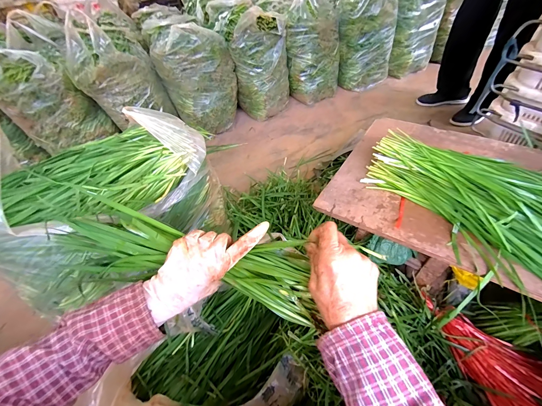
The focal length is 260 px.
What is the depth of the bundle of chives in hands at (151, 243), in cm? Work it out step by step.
Edge pixels: (58, 238), (312, 301)
Actual span: about 37.1 cm
Apparent span = sqrt((312 - 58)^2 + (301 - 238)^2) = 262 px
Depth = focal length * actual span / apparent span = 260 * 37.1 / 262 = 36.8 cm
